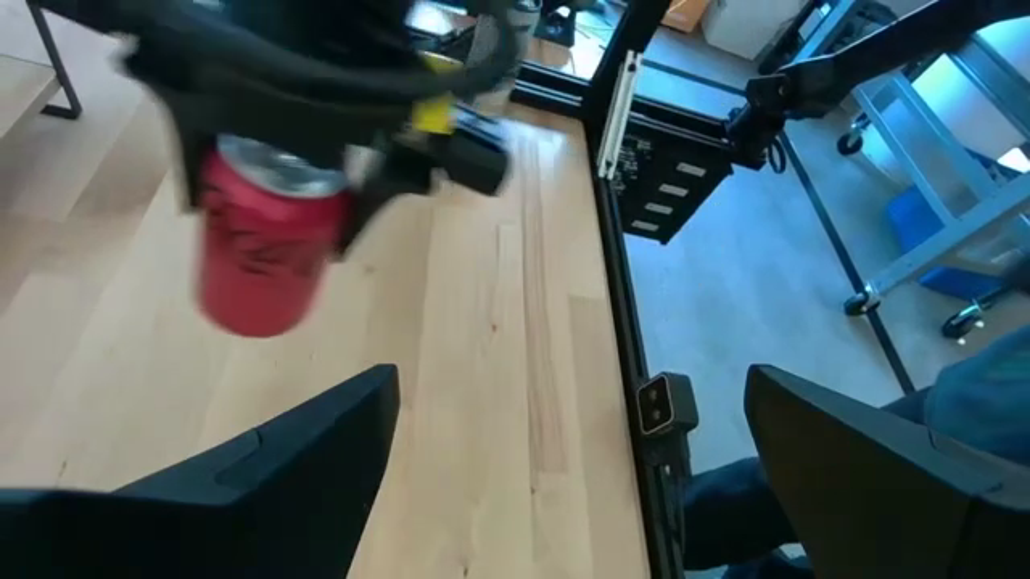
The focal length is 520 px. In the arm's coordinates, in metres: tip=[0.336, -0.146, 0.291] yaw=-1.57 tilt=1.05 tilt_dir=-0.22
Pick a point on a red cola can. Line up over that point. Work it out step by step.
Red cola can: at (251, 179)
Spot straight below the gripper: below the picture
Offset right in the picture ~ -0.094 m
Offset up in the picture ~ 0.101 m
Picture right, in the arm's axes = (cos(yaw), sin(yaw)) = (cos(-1.57), sin(-1.57)) = (0.001, -1.000)
Picture up, in the arm's axes = (-sin(yaw), cos(yaw)) = (1.000, 0.001)
Move = offset right * picture right + offset up * picture up = -0.094 * (0.001, -1.000) + 0.101 * (1.000, 0.001) = (0.101, 0.094) m
Target = tip + move = (0.336, -0.146) + (0.101, 0.094) = (0.437, -0.052) m
Length of the move = sqrt(0.101**2 + 0.094**2) = 0.138 m
Lined up already (within 0.02 m)? 0.138 >= 0.02, so no
